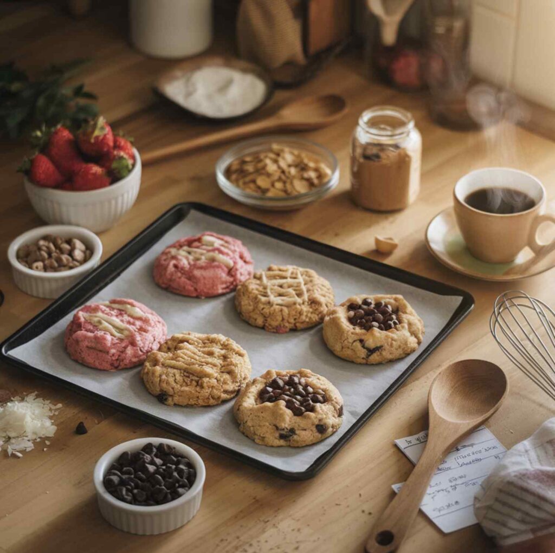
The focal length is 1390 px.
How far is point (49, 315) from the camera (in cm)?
127.7
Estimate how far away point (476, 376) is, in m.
1.21
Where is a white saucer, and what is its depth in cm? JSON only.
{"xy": [464, 260], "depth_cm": 134.1}
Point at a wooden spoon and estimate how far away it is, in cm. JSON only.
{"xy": [277, 122], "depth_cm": 152.9}
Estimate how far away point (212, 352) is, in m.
1.23
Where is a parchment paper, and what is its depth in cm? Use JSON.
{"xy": [246, 336], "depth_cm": 127.2}
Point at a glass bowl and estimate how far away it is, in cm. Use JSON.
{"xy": [271, 199], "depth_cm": 141.2}
